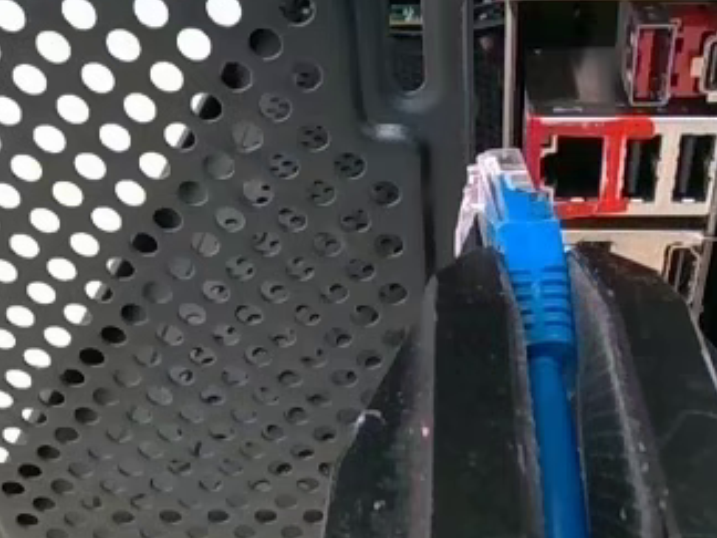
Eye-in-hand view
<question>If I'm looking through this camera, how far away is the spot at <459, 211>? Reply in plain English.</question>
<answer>Looks like 14.4 cm.</answer>
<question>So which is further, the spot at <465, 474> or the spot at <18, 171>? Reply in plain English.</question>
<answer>The spot at <18, 171>, by depth.</answer>
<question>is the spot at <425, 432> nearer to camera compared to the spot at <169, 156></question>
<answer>yes</answer>
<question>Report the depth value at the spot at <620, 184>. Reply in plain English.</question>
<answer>Approximately 13.9 cm.</answer>
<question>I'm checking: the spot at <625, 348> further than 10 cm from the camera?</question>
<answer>no</answer>
